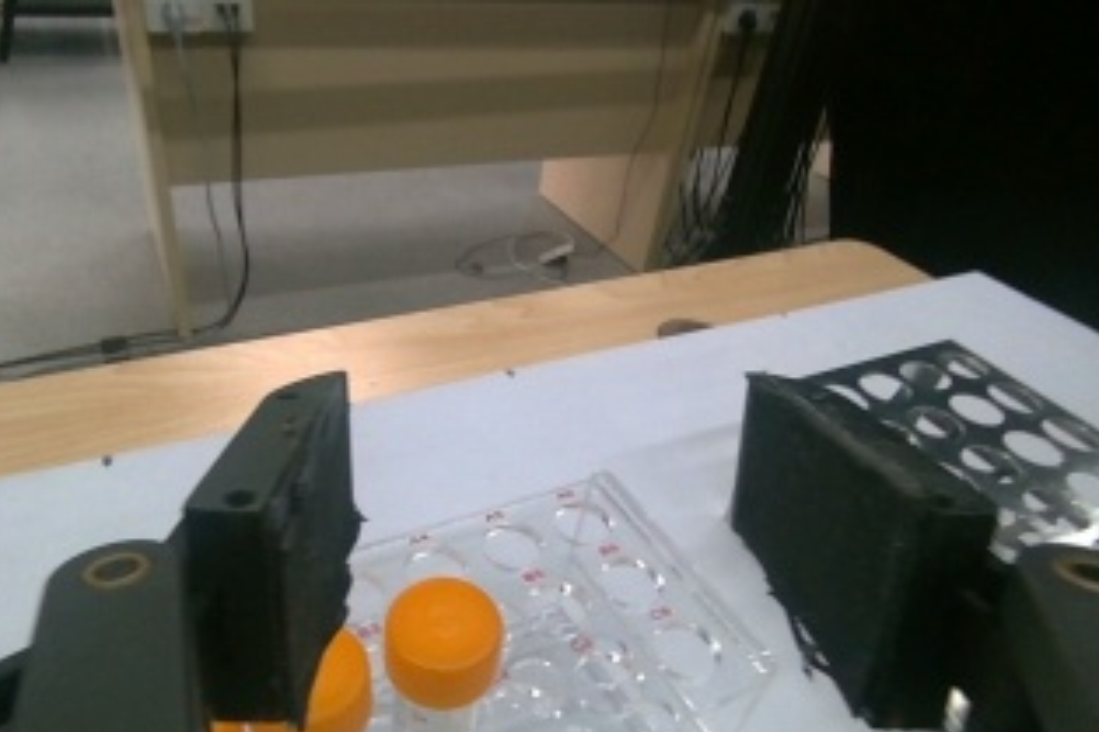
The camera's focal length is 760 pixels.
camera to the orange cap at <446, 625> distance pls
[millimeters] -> 132 millimeters
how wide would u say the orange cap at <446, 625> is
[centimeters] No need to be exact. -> 2 centimeters
